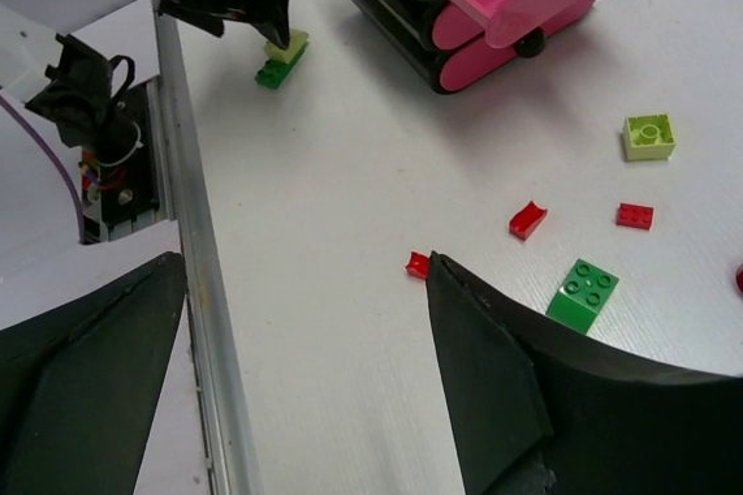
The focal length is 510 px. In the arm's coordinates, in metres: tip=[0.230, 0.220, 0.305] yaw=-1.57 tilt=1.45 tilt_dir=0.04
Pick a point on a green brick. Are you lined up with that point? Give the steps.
Green brick: pixel (583, 292)
Spot straight below the gripper: (427, 423)
Gap right in the picture ~ 0.127 m
Gap up in the picture ~ 0.082 m
Picture right, in the arm's axes = (cos(yaw), sin(yaw)) = (cos(-1.57), sin(-1.57)) = (0.001, -1.000)
Picture up, in the arm's axes = (-sin(yaw), cos(yaw)) = (1.000, 0.001)
Move = gap right * picture right + gap up * picture up = 0.127 * (0.001, -1.000) + 0.082 * (1.000, 0.001) = (0.082, -0.127) m
Goal = tip + move = (0.230, 0.220) + (0.082, -0.127) = (0.312, 0.093) m
Distance to move = sqrt(0.082**2 + (-0.127)**2) = 0.151 m
Lined up (within 0.02 m)? 0.151 >= 0.02, so no
